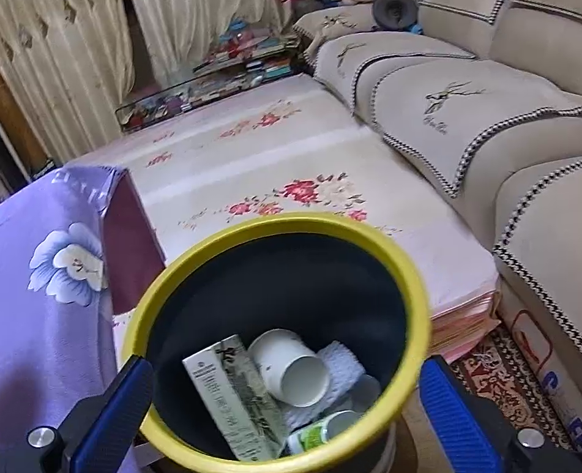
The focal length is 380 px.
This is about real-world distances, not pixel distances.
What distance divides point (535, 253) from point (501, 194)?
17.4 centimetres

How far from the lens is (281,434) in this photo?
32.5 centimetres

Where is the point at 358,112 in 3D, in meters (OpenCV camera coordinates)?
(0.279, -0.517, 1.496)

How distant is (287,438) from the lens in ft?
1.076

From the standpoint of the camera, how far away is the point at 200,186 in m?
1.458

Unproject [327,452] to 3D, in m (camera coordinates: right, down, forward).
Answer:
(0.020, 0.116, 0.179)

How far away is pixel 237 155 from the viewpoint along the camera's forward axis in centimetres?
159.0

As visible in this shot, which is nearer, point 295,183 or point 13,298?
point 13,298

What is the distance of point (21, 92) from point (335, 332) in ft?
10.005

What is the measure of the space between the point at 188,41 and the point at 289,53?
2.591 feet

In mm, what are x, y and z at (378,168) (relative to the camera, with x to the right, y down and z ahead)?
(298, -234, 1252)

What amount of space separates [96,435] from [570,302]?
67.9 cm

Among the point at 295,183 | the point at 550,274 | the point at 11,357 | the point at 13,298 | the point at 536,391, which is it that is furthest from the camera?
the point at 295,183

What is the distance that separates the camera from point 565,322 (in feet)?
1.679

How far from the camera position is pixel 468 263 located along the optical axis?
2.768 ft

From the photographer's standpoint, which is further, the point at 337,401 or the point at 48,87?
the point at 48,87

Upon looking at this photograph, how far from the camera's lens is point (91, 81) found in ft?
7.748

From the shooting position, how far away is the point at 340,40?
1624mm

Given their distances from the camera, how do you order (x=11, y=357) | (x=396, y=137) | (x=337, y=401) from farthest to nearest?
(x=396, y=137), (x=337, y=401), (x=11, y=357)

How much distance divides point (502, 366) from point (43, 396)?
37.58 inches

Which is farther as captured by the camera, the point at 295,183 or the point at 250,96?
the point at 250,96

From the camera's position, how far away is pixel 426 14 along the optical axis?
1.602 meters

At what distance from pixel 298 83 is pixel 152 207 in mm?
1254
